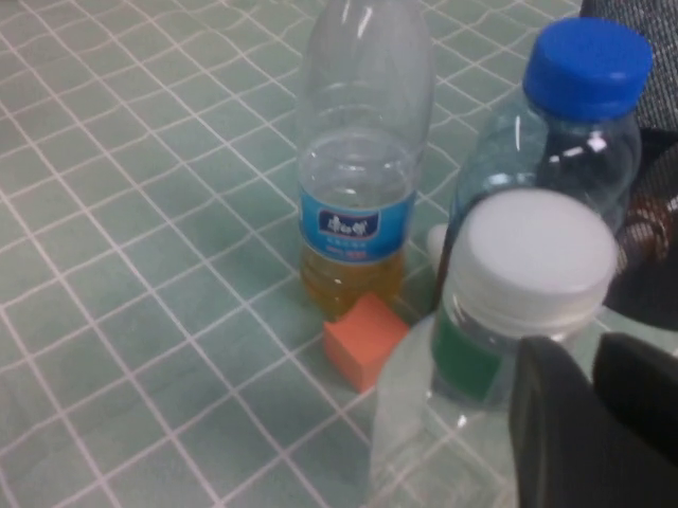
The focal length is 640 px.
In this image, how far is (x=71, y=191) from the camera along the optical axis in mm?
447

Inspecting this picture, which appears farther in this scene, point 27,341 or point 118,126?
point 118,126

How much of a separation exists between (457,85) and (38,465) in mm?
427

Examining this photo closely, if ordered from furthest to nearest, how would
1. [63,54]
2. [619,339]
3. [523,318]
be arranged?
[63,54]
[523,318]
[619,339]

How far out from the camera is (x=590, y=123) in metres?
0.230

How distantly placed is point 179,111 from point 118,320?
0.199 meters

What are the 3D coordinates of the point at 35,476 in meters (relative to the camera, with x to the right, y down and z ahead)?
(-0.146, 0.101, 0.314)

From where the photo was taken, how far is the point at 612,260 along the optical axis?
165mm

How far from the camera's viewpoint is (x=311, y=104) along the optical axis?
0.285 m

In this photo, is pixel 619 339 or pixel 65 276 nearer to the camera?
pixel 619 339

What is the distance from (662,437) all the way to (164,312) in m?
0.321

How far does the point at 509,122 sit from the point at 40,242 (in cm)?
30.5

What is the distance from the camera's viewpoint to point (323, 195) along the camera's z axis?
310 mm

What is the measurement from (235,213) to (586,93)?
265 millimetres

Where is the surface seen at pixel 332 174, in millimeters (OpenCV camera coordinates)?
(-2, -44, 300)

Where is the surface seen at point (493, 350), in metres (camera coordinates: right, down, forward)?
(0.043, 0.023, 0.177)

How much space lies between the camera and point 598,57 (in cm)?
22.0

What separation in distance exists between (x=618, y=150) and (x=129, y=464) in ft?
0.859

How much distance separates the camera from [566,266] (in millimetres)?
162

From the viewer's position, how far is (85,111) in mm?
503

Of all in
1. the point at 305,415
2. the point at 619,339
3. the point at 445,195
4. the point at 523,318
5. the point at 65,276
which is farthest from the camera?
the point at 445,195

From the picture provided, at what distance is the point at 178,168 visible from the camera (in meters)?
0.462

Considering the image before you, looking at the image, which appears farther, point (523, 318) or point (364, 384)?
point (364, 384)
